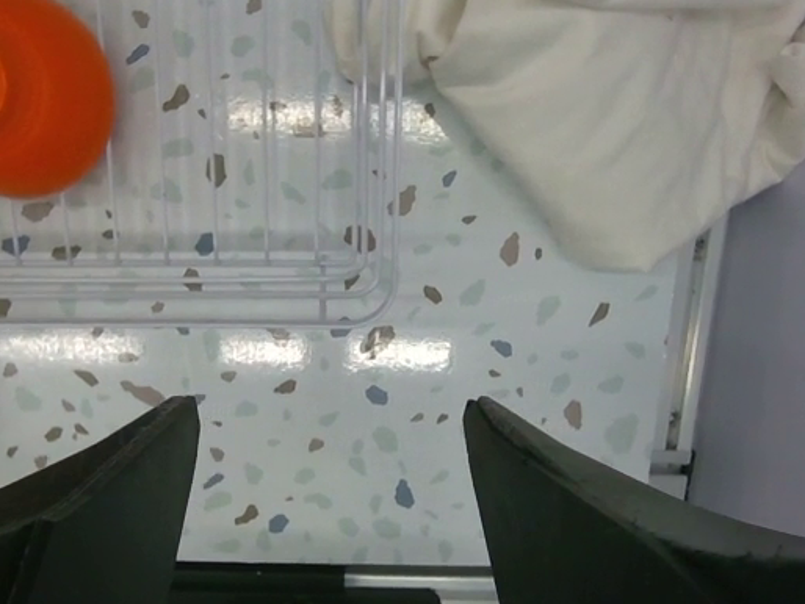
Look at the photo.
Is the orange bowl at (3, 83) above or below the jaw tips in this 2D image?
The orange bowl at (3, 83) appears above the jaw tips in the 2D image.
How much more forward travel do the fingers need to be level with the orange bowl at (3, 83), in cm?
Approx. 19.3 cm.
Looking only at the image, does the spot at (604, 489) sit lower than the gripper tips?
Yes.
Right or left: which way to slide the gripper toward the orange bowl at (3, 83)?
Pretty sure it's left.
